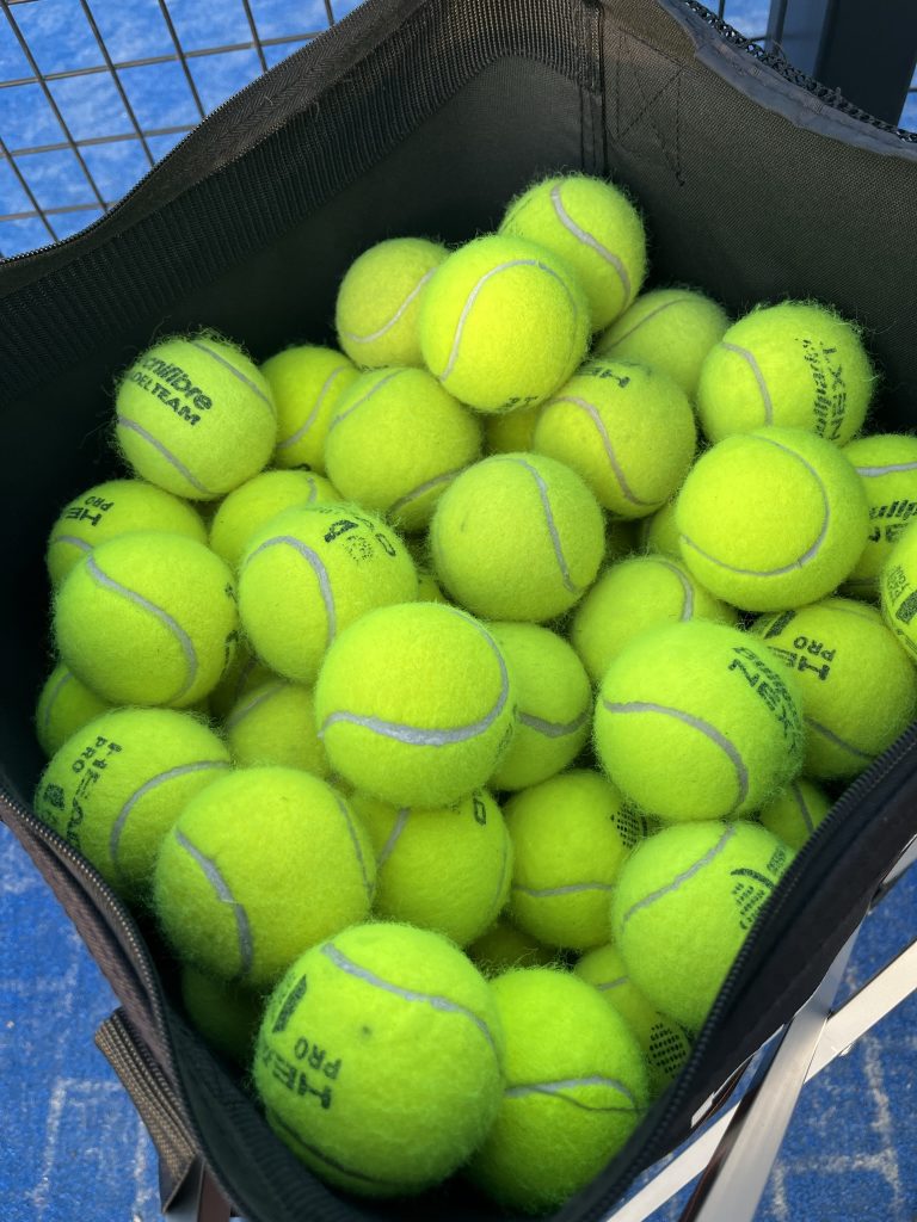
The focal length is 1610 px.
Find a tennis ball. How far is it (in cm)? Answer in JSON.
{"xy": [380, 1060], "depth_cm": 39.0}
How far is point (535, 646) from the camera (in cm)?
51.9
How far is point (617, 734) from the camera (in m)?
0.478
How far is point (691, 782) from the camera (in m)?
0.465
